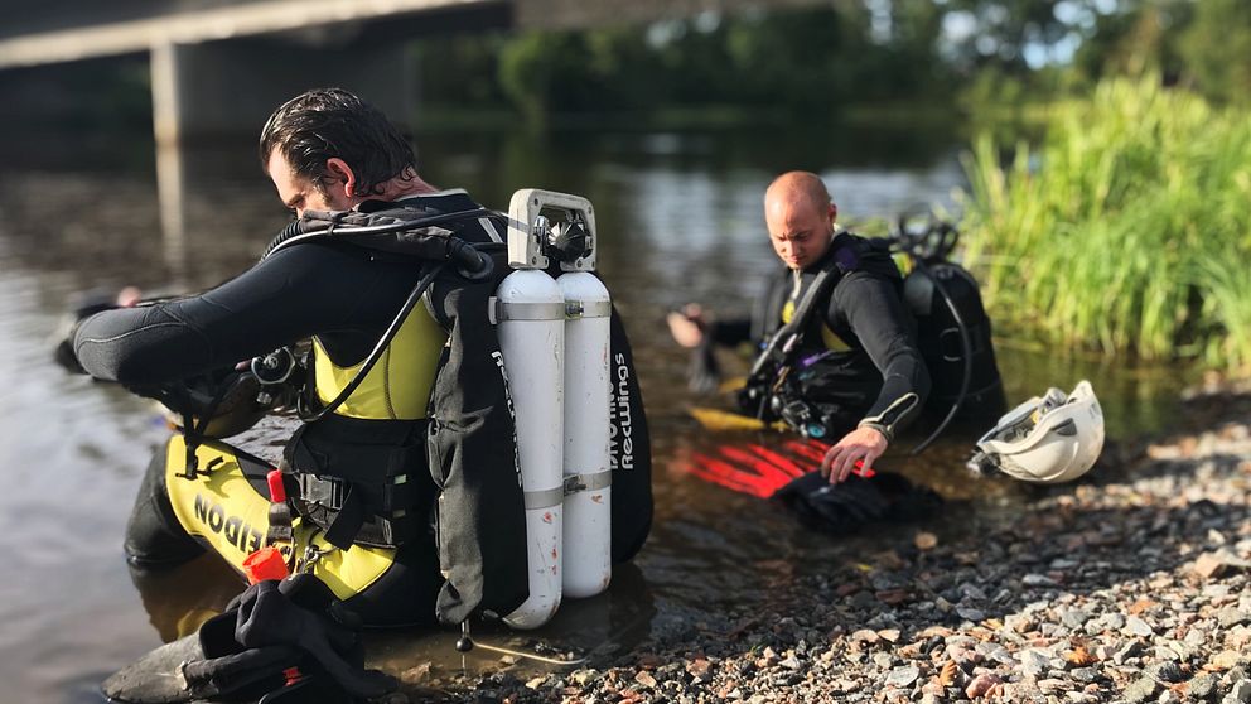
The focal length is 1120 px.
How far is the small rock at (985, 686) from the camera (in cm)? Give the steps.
Endpoints: (967, 698), (997, 674)
True span ≈ 9.2 cm
Span in pixels = √((997 − 967)² + (698 − 674)²) = 38 px
Distance from the camera = focal length × true span ÷ span in pixels = 1120 × 9.2 ÷ 38 = 271.2 cm
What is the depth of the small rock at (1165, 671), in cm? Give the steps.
Endpoints: (1146, 669), (1183, 669)
True span ≈ 9.2 cm
Span in pixels = 1183 − 1146 = 37 px
Distance from the camera = focal length × true span ÷ span in pixels = 1120 × 9.2 ÷ 37 = 278.5 cm
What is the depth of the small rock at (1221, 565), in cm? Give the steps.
Endpoints: (1193, 571), (1250, 559)
True span ≈ 18.5 cm
Span in pixels = √((1250 − 1193)² + (571 − 559)²) = 58 px
Distance from the camera = focal length × true span ÷ span in pixels = 1120 × 18.5 ÷ 58 = 357.2 cm
